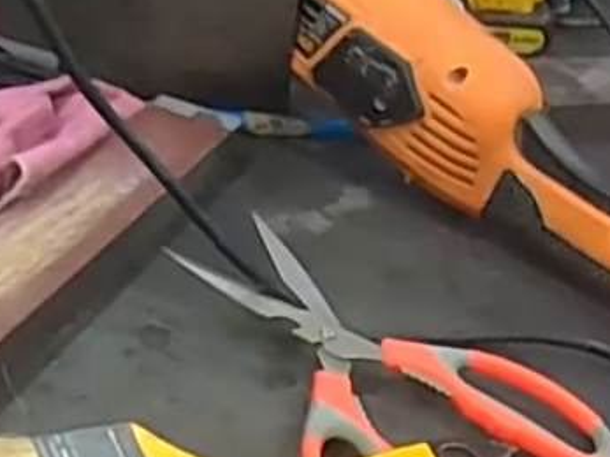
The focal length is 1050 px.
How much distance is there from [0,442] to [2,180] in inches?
7.14

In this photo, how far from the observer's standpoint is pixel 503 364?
448mm

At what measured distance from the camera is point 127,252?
1.636 ft

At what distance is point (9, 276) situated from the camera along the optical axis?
428mm

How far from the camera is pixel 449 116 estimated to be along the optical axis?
53.3 cm

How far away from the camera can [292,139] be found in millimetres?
633

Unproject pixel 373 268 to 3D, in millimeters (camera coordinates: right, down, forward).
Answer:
(34, 20, 538)

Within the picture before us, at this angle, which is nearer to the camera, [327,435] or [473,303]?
[327,435]

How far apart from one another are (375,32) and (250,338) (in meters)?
0.176

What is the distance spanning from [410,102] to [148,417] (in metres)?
0.224

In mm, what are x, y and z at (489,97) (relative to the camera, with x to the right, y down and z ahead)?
(90, -64, 532)

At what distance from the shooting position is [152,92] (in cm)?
60.2

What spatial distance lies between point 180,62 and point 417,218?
159 mm

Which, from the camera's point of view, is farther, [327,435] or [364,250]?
[364,250]

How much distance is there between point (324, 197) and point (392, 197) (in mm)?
40

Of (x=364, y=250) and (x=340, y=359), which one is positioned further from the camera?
(x=364, y=250)

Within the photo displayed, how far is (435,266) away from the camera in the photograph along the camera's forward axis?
1.795 ft

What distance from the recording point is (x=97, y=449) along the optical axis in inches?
13.22

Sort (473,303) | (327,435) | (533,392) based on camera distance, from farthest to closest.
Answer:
(473,303)
(533,392)
(327,435)

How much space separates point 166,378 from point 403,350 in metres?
0.100

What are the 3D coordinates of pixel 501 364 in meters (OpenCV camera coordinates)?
(0.083, 0.058, 0.447)

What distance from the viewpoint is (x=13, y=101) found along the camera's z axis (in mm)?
527

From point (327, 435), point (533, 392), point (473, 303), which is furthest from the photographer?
point (473, 303)
